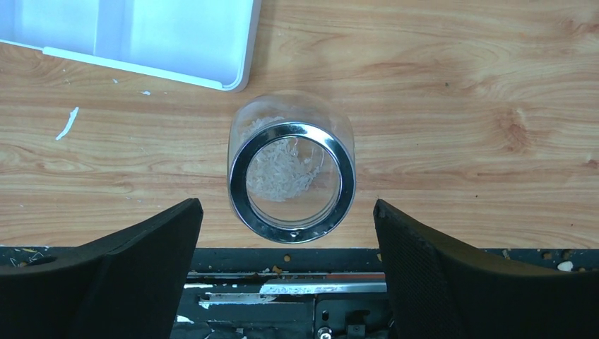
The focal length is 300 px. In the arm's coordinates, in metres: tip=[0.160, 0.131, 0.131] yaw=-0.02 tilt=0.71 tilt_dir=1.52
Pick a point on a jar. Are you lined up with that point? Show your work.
Jar: at (292, 158)
Where the gripper would land, going straight down: (286, 170)
Error right in the picture ≈ 0.004 m
Error up in the picture ≈ 0.010 m
Picture right, in the arm's axes = (cos(yaw), sin(yaw)) = (cos(-0.02), sin(-0.02)) = (1.000, -0.020)
Picture up, in the arm's axes = (-sin(yaw), cos(yaw)) = (0.020, 1.000)
Move = error right · picture right + error up · picture up = 0.004 · (1.000, -0.020) + 0.010 · (0.020, 1.000) = (0.004, 0.010) m
New position = tip + move = (0.160, 0.131) + (0.004, 0.010) = (0.164, 0.141) m
Length of the move = √(0.004² + 0.010²) = 0.011 m
Lined up (within 0.02 m)? 0.011 < 0.02, so yes
